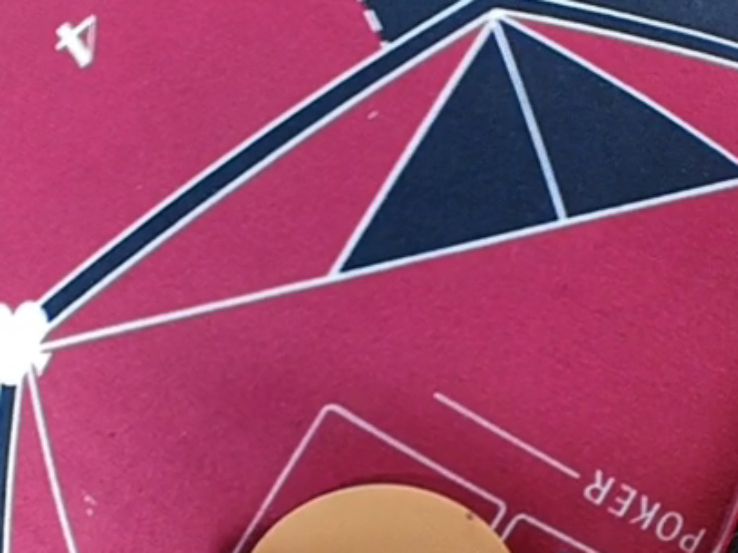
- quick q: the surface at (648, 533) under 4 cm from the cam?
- no
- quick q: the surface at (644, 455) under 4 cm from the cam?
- no
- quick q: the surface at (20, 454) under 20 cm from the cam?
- yes
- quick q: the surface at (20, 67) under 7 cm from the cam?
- no
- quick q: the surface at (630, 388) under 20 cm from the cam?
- yes
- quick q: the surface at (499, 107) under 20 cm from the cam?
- yes
